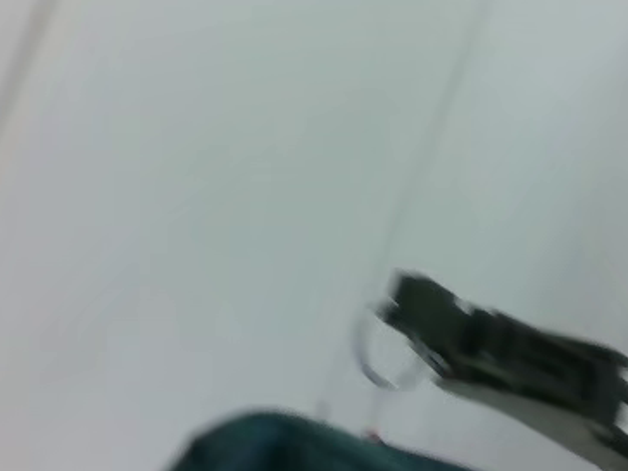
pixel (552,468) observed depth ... 46.1 in.
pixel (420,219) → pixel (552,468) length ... 19.1 in.
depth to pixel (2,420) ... 22.1 in.
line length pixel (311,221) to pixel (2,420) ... 9.5 in.
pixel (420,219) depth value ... 31.9 in.
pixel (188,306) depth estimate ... 25.3 in.
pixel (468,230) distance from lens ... 34.3 in.
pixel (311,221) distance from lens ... 27.8 in.
